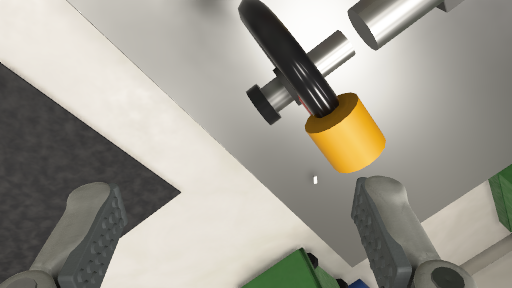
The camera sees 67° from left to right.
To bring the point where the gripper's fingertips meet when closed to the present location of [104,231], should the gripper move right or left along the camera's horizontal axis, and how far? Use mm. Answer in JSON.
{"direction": "left", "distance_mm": 36}

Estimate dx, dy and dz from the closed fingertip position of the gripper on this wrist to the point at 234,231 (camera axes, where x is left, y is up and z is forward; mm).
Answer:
(118, -485, 2091)

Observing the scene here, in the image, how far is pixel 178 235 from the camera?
2.082 metres

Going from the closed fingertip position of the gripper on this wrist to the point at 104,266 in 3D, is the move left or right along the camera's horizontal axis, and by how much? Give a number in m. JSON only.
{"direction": "left", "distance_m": 0.035}

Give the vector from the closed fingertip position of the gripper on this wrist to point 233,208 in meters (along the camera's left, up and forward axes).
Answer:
(0.117, -0.333, 1.969)

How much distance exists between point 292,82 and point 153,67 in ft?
1.011

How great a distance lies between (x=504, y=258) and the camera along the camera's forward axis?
335.9 cm

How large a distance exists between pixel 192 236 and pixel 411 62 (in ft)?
5.519

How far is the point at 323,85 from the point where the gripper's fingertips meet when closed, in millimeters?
217

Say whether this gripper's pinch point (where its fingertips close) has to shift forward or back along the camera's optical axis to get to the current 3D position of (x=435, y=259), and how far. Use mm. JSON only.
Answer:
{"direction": "back", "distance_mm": 30}

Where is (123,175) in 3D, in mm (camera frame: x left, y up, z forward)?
(588, -140, 1713)

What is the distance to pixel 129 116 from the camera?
1.559m

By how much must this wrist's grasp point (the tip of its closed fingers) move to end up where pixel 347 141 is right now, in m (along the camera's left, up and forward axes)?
(-0.078, 0.018, 0.190)

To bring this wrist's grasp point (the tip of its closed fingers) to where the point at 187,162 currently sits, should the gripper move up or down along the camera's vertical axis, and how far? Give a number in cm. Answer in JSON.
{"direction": "down", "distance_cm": 7.0}

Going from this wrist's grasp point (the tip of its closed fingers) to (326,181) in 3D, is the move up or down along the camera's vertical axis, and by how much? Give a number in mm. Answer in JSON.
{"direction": "down", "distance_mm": 66}

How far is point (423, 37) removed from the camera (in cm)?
68.5

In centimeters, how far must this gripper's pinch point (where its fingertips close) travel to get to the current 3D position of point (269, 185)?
68.0

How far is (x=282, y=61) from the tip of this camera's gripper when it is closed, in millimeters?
217

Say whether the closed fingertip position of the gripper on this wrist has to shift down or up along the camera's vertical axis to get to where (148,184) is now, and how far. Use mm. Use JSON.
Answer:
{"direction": "down", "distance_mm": 171}

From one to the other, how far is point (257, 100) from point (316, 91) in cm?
9.2
